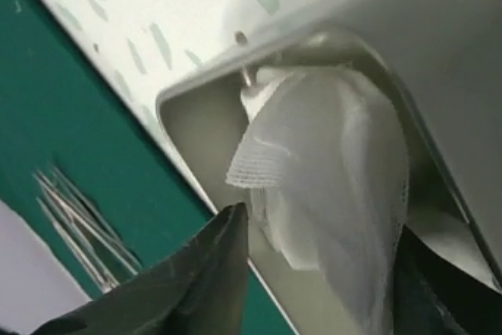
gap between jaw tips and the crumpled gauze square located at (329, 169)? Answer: around 1.8 inches
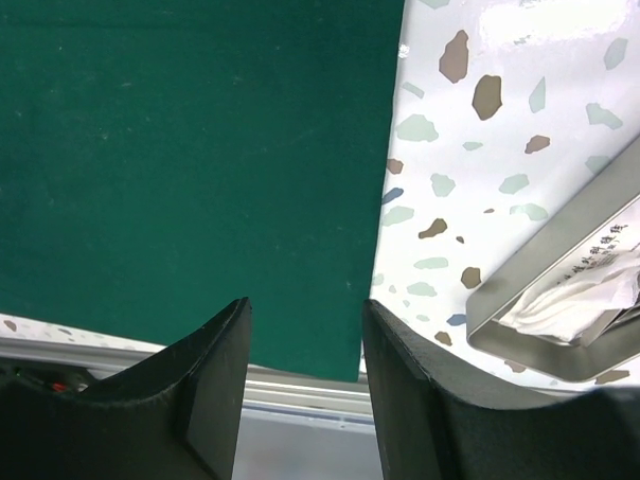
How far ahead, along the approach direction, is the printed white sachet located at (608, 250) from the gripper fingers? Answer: around 2.2 inches
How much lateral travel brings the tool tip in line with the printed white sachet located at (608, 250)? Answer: right: 6.1 inches
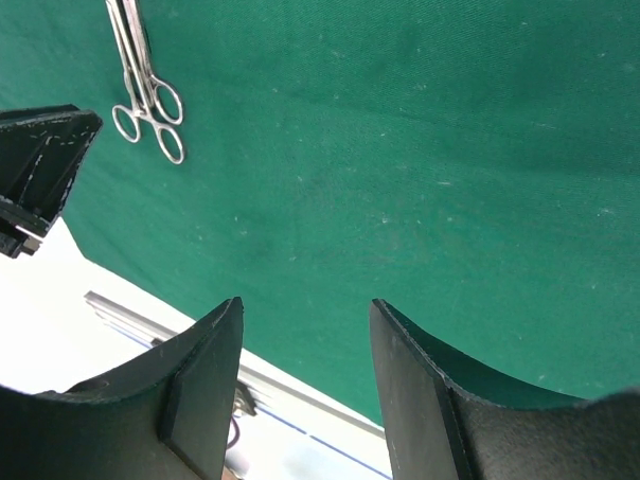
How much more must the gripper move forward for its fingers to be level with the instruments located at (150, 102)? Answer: around 6.6 inches
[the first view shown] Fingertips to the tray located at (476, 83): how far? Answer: around 2.8 inches
